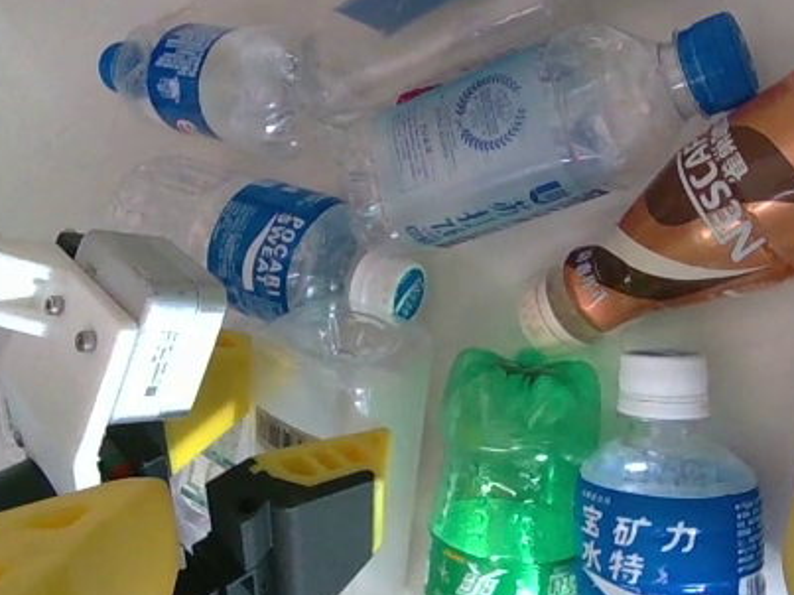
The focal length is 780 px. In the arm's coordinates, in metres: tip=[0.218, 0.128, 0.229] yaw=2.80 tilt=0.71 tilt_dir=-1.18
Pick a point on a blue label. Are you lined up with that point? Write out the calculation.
Blue label: pixel (668, 564)
Spot straight below the gripper: (777, 358)
Error right in the image ~ -0.023 m
Error up in the image ~ -0.059 m
Image right, in the arm's axes = (cos(yaw), sin(yaw)) = (cos(2.80), sin(2.80)) = (-0.942, 0.335)
Image up, in the arm's axes = (-sin(yaw), cos(yaw)) = (-0.335, -0.942)
Move = error right * image right + error up * image up = -0.023 * (-0.942, 0.335) + (-0.059) * (-0.335, -0.942) = (0.041, 0.048) m
Target = tip + move = (0.218, 0.128) + (0.041, 0.048) = (0.259, 0.176) m
Length of the move = sqrt(0.041**2 + 0.048**2) = 0.063 m
Lined up (within 0.02 m)? 0.063 >= 0.02, so no
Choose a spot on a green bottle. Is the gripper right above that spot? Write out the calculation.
Green bottle: pixel (525, 412)
Spot straight below the gripper: (777, 358)
Error right in the image ~ -0.079 m
Error up in the image ~ -0.020 m
Image right, in the arm's axes = (cos(yaw), sin(yaw)) = (cos(2.80), sin(2.80)) = (-0.942, 0.335)
Image up, in the arm's axes = (-sin(yaw), cos(yaw)) = (-0.335, -0.942)
Move = error right * image right + error up * image up = -0.079 * (-0.942, 0.335) + (-0.020) * (-0.335, -0.942) = (0.081, -0.008) m
Target = tip + move = (0.218, 0.128) + (0.081, -0.008) = (0.299, 0.120) m
Length of the move = sqrt(0.081**2 + (-0.008)**2) = 0.081 m
Lined up (within 0.02 m)? 0.081 >= 0.02, so no
